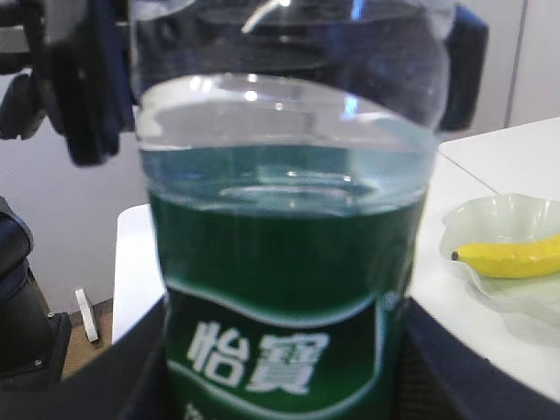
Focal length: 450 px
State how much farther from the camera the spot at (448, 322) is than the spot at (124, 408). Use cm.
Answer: About 45.5 cm
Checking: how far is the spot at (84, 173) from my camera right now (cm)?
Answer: About 144.2 cm
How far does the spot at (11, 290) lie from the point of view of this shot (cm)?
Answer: About 45.9 cm
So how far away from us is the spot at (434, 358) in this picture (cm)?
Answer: About 7.9 cm
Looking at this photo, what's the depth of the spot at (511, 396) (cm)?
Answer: About 6.8 cm
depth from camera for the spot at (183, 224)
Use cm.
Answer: About 7.1 cm
